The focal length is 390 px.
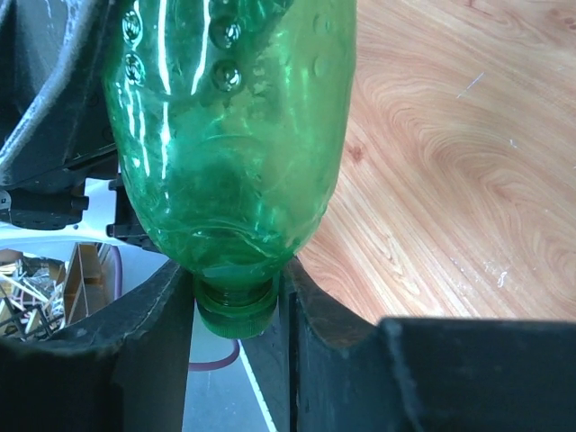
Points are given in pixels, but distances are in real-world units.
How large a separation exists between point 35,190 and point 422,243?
27.1 centimetres

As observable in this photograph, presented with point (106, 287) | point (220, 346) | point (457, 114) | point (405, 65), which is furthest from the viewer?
point (106, 287)

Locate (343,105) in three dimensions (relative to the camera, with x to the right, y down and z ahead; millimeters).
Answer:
(13, -27, 96)

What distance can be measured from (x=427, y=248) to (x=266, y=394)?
227 mm

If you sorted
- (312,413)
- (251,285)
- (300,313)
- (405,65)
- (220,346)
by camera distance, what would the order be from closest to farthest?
(312,413), (300,313), (251,285), (405,65), (220,346)

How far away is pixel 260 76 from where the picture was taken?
0.079 meters

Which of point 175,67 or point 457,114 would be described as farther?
point 457,114

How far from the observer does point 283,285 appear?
11.9 cm

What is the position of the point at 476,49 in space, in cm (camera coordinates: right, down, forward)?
(13.6, -12.1, 29.0)

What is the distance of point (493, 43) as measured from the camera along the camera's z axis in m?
0.282

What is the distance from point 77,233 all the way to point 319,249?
237 millimetres

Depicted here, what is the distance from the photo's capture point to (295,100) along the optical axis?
0.278 feet

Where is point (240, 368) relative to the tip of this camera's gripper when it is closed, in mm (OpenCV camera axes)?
(-35, 156, 287)

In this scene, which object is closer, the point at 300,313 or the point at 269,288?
the point at 300,313

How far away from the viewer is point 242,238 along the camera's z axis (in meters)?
0.097

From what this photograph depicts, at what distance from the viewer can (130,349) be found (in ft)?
0.227

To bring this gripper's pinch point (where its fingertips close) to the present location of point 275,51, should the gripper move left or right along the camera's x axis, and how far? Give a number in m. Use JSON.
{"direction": "right", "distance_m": 0.017}

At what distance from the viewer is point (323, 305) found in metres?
0.093

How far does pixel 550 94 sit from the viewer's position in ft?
0.831

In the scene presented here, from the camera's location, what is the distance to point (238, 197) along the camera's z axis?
0.298ft

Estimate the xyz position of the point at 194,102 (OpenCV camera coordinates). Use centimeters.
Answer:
(-2.0, -2.4, 8.0)

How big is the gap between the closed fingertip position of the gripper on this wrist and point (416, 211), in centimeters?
20.0

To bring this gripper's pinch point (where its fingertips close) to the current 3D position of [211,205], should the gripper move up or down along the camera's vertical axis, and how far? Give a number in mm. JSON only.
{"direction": "up", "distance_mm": 20}

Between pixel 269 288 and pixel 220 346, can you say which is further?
pixel 220 346

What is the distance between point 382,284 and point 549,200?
0.129 metres

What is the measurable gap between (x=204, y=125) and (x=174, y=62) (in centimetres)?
1.4
